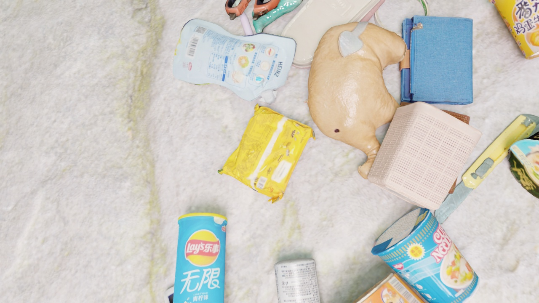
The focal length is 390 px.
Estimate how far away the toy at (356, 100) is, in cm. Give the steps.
Endpoints: (364, 22), (365, 179)
Physical span ≈ 23.0 cm
Span in the image = √((365 − 364)² + (179 − 22)²) = 157 px
Depth = focal length × physical span ÷ span in the image = 390 × 23.0 ÷ 157 = 57.1 cm
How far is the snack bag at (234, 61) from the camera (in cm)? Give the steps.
Endpoints: (175, 49), (288, 73)
Physical span ≈ 18.5 cm
Span in the image = √((288 − 175)² + (73 − 49)²) = 116 px
Depth = focal length × physical span ÷ span in the image = 390 × 18.5 ÷ 116 = 62.2 cm
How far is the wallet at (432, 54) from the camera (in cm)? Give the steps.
Endpoints: (436, 16), (436, 104)
Physical span ≈ 13.2 cm
Span in the image = 104 − 16 = 88 px
Depth = focal length × physical span ÷ span in the image = 390 × 13.2 ÷ 88 = 58.5 cm
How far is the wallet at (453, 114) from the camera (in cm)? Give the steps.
Endpoints: (400, 101), (452, 193)
Physical span ≈ 15.4 cm
Span in the image = √((452 − 400)² + (193 − 101)²) = 106 px
Depth = focal length × physical span ÷ span in the image = 390 × 15.4 ÷ 106 = 56.7 cm
